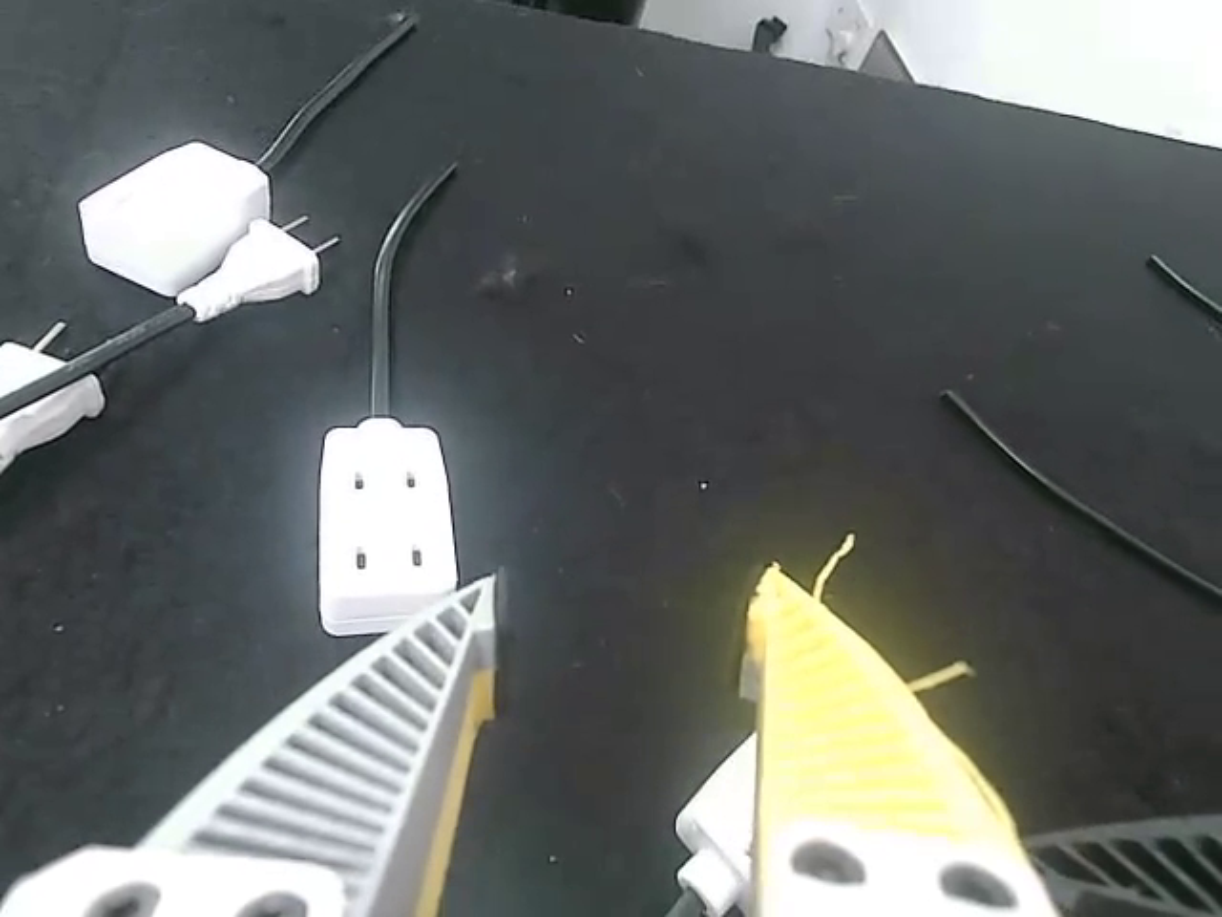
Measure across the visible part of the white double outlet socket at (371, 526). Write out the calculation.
Physical span ≈ 3.0 cm
Opposite edges: (320, 529), (453, 523)
Span in the image = √((453 − 320)² + (529 − 523)²) = 133 px
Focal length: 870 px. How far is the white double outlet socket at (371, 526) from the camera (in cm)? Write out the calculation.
Depth = focal length × physical span / span in the image = 870 × 3.0 / 133 = 19.6 cm
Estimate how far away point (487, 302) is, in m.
0.279
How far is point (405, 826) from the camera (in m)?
0.083
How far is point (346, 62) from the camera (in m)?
0.338
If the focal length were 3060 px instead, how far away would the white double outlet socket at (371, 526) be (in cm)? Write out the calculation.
Depth = focal length × physical span / span in the image = 3060 × 3.0 / 133 = 69.0 cm
